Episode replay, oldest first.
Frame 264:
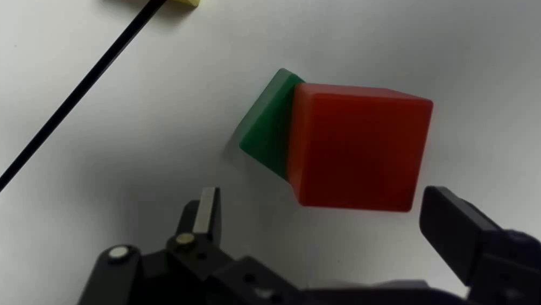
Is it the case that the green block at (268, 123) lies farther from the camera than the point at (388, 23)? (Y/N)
N.
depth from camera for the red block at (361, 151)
15.6 cm.
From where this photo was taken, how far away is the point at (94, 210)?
25.8 cm.
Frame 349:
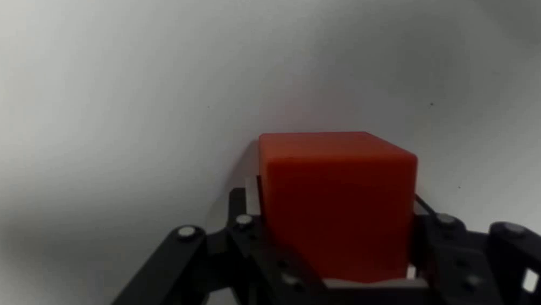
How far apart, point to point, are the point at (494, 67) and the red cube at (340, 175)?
11.1 cm.
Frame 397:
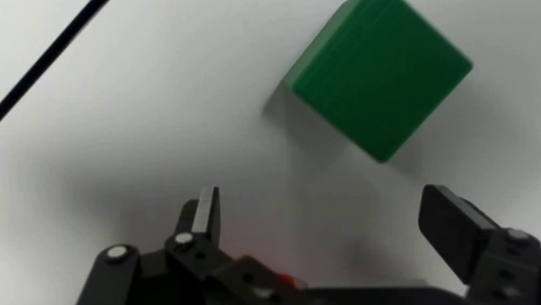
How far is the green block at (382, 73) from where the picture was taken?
14.2 cm.
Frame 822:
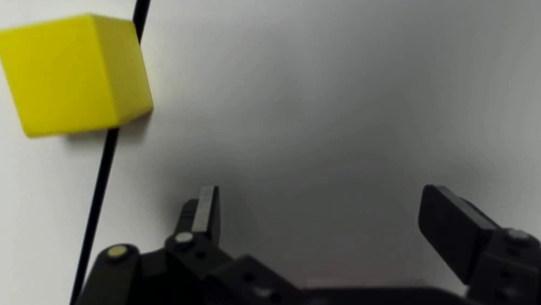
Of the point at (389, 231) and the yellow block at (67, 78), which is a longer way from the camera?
The point at (389, 231).
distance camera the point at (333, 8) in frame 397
18.3 cm.
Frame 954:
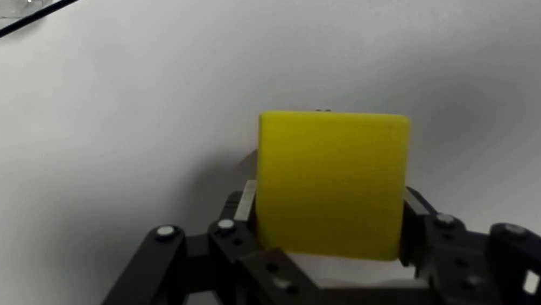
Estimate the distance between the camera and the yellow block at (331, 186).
13.8 cm.
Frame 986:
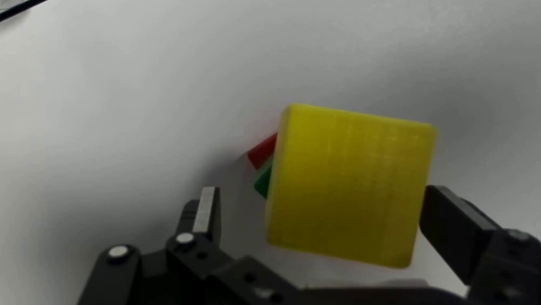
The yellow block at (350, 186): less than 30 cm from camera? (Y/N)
Y.
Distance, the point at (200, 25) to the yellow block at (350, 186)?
18.4 cm.
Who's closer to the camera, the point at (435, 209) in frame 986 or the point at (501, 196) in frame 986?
The point at (435, 209) in frame 986.
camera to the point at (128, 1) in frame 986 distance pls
26.6 cm.
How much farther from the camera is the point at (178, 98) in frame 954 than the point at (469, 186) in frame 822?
5.0 cm.
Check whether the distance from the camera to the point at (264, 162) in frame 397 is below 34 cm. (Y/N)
Y.
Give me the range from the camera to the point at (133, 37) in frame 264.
22.9 cm.
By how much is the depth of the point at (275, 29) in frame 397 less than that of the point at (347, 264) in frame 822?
6.3 cm.
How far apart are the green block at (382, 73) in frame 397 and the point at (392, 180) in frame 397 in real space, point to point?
8.1 cm.
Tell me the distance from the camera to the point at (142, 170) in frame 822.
22.5 cm.
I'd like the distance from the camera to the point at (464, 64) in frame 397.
14.2 cm.
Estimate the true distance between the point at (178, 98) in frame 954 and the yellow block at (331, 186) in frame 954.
18.0 cm.
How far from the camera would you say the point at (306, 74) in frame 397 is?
14.1 cm.
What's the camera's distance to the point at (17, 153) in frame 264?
24.3 cm.
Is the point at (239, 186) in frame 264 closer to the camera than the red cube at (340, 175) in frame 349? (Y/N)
N.
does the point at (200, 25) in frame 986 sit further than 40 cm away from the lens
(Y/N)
N.
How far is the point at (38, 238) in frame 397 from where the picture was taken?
20.4 cm.
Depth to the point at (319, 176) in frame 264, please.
15.8 cm.
